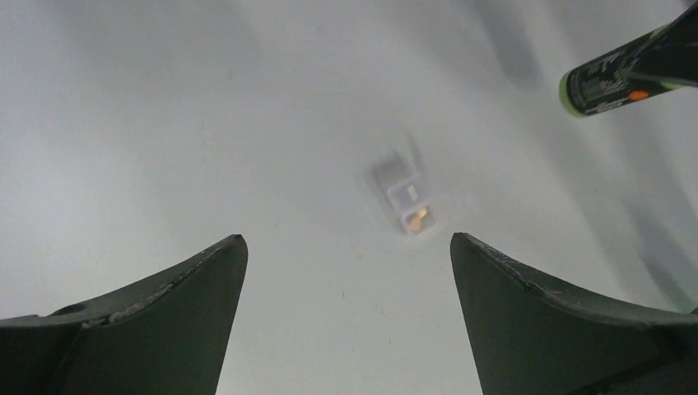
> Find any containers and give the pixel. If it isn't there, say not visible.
x=406, y=196
